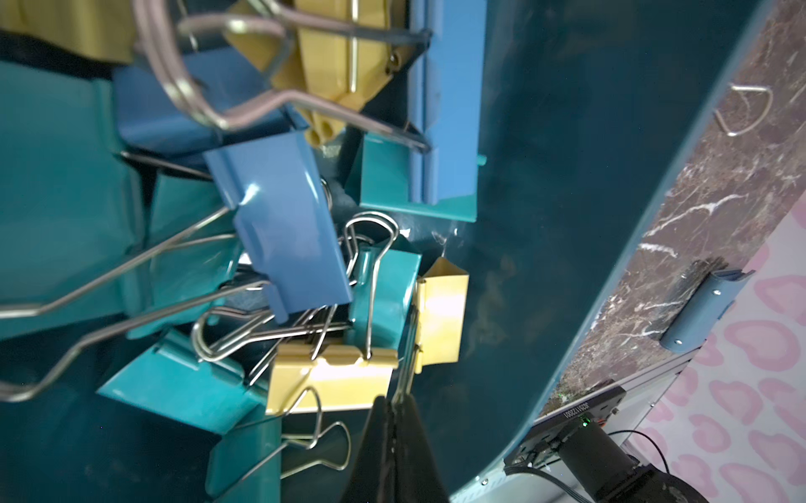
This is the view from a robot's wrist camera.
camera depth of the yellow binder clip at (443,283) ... 5 inches.
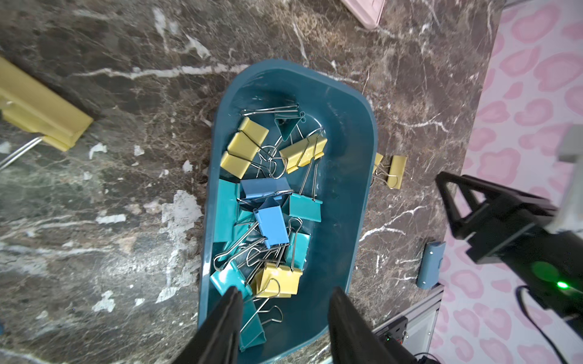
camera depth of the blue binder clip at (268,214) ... 8 inches.
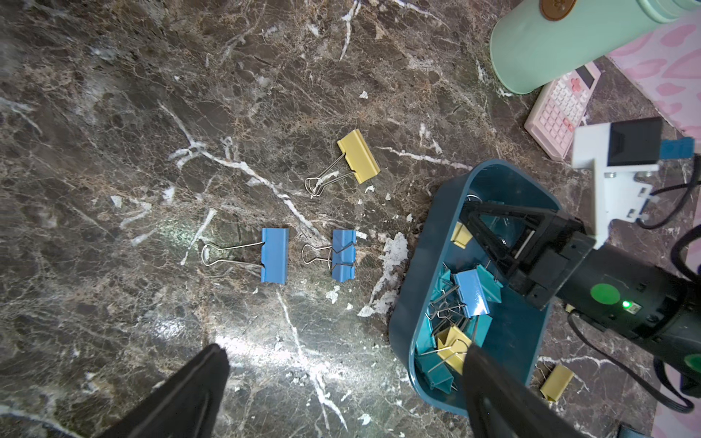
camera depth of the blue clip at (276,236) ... 10 inches.
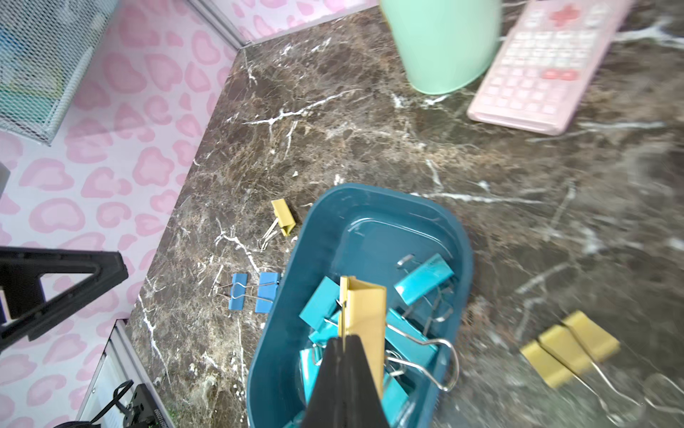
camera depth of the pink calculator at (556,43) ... 9 inches.
